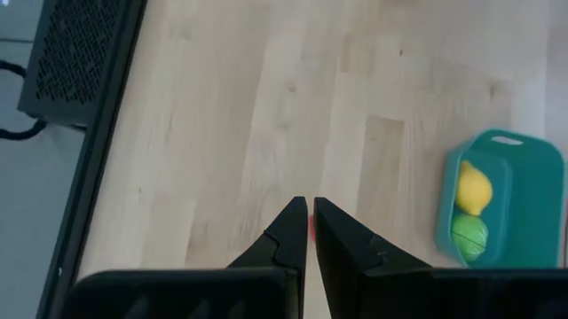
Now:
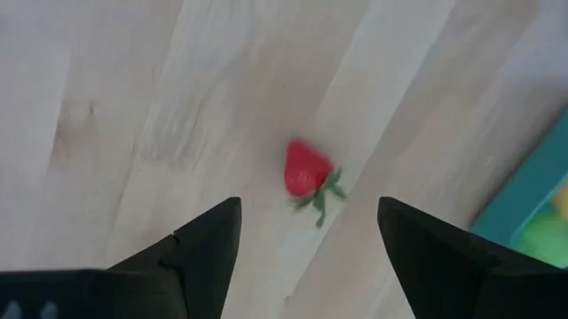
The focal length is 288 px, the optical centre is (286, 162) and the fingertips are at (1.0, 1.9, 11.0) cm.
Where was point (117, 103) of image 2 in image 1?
[218, 220]
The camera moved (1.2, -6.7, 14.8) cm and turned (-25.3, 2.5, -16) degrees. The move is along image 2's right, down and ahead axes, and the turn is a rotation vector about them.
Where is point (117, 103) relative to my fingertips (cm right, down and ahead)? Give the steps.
Match in image 1: (218, 220)
Lens distortion: small
Corrected for the turn = (218, 220) rotated by (25.3, -2.5, 16) degrees = (207, 68)
Disparity in x = 207 - 117 = 90 px
Pixels from centre = 207 - 286 = -79 px
Depth = (focal length * move right - pixels from centre * move ahead) / disparity = (288 * 1.2 - (-79) * 14.8) / 90 = (345.6 - (-1169.2)) / 90 = 1514.8 / 90 = 16.8 cm
Right of the camera = (x - centre x) * depth / focal length = (117 - 286) * 16.8 / 288 = -9.9 cm
Down from the camera = (y - centre y) * depth / focal length = (103 - 162) * 16.8 / 288 = -3.4 cm
From the fingertips = (right, down, depth) - fingertips = (-9.9, -3.4, 16.8) - (1.0, 1.9, 11.0) = (-10.9, -5.3, 5.8) cm
Between the fingers? no
